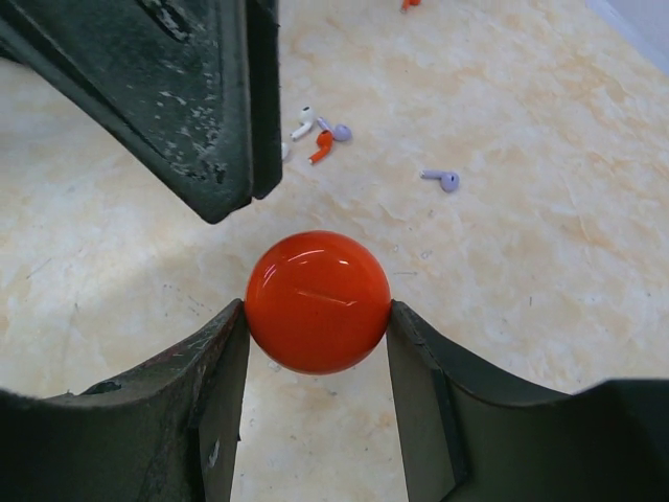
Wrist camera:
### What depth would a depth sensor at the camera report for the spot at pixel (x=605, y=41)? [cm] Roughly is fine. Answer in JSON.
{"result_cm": 47}

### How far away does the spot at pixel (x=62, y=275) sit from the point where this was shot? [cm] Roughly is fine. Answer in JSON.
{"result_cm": 29}

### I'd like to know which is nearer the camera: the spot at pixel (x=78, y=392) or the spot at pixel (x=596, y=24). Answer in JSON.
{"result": "spot at pixel (x=78, y=392)"}

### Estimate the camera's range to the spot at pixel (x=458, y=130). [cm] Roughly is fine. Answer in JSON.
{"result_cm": 39}

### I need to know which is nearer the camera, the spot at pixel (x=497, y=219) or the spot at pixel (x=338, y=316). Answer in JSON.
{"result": "spot at pixel (x=338, y=316)"}

